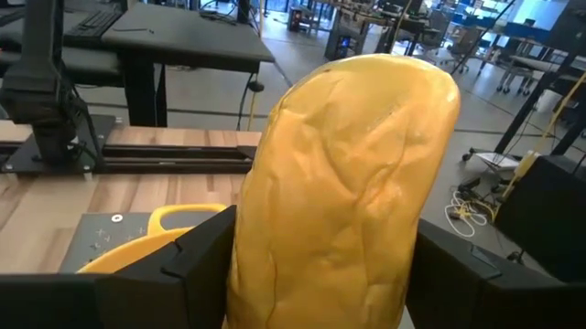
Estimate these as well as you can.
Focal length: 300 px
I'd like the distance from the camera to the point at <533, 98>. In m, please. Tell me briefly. The camera sees the point at <533, 98> at a depth of 2.465 m.
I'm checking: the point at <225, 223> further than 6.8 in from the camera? no
